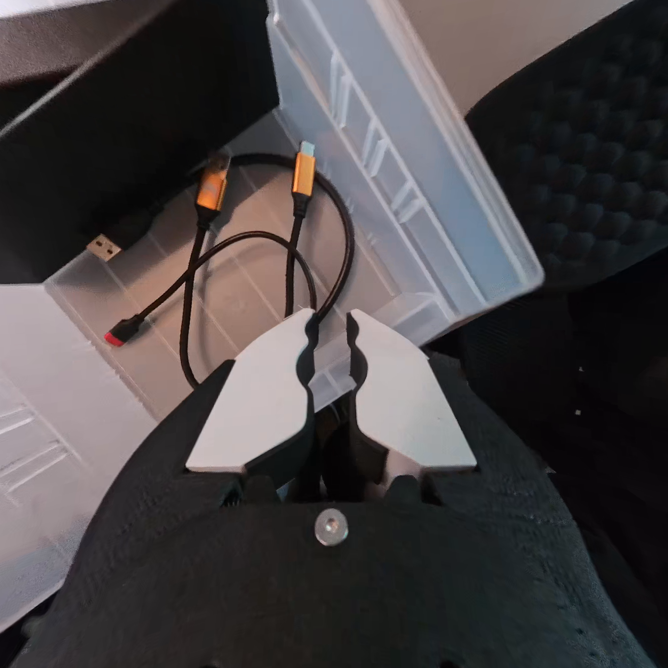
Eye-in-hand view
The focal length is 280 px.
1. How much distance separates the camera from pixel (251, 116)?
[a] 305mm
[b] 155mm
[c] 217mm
b
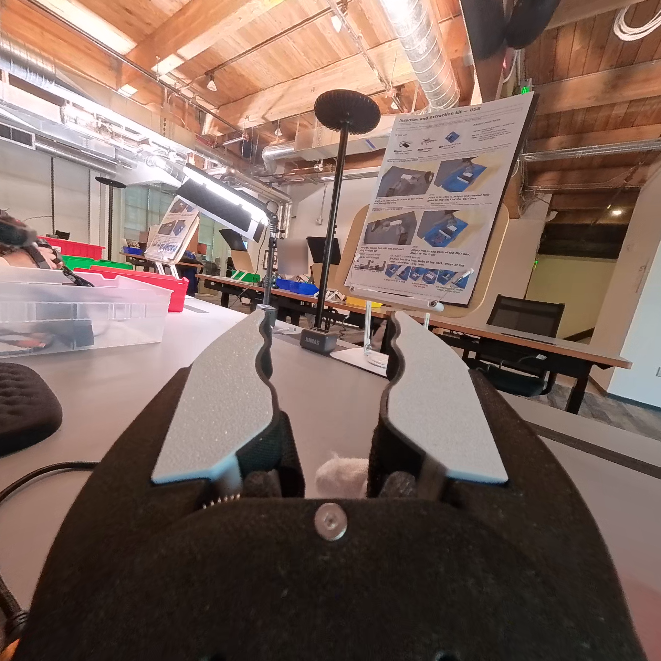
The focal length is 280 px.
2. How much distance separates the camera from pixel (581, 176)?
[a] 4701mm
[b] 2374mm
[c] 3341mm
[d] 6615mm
a
